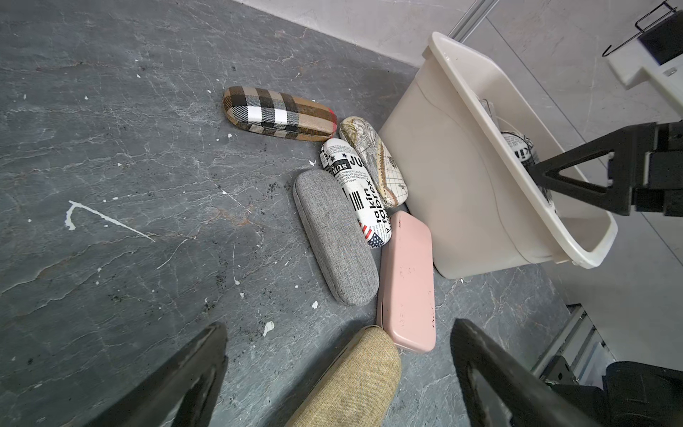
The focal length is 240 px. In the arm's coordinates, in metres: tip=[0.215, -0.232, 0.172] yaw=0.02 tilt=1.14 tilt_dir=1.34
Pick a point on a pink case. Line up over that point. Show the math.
Pink case: at (406, 319)
Where the gripper would land: (254, 362)
Error right in the image: about 0.155 m
Error up in the image: about 0.041 m
Image right, in the arm's axes = (cos(yaw), sin(yaw)) = (cos(0.02), sin(0.02)) = (1.000, 0.020)
Image up, in the arm's axes = (-sin(yaw), cos(yaw)) = (-0.020, 1.000)
Move = error right * image right + error up * image up = 0.155 * (1.000, 0.020) + 0.041 * (-0.020, 1.000) = (0.154, 0.044) m
Target = tip + move = (0.215, -0.232) + (0.154, 0.044) = (0.369, -0.188) m
Distance to move = sqrt(0.154^2 + 0.044^2) = 0.160 m
Lined up to begin with (within 0.02 m)? 0.160 >= 0.02, so no
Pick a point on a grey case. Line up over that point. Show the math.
Grey case: at (342, 252)
Where the gripper would land: (254, 362)
Error right in the image: about 0.068 m
Error up in the image: about 0.097 m
Image right, in the arm's axes = (cos(yaw), sin(yaw)) = (cos(0.02), sin(0.02)) = (1.000, 0.020)
Image up, in the arm's axes = (-sin(yaw), cos(yaw)) = (-0.020, 1.000)
Move = error right * image right + error up * image up = 0.068 * (1.000, 0.020) + 0.097 * (-0.020, 1.000) = (0.066, 0.098) m
Target = tip + move = (0.215, -0.232) + (0.066, 0.098) = (0.281, -0.134) m
Distance to move = sqrt(0.066^2 + 0.098^2) = 0.118 m
Lined up to begin with (within 0.02 m)? 0.118 >= 0.02, so no
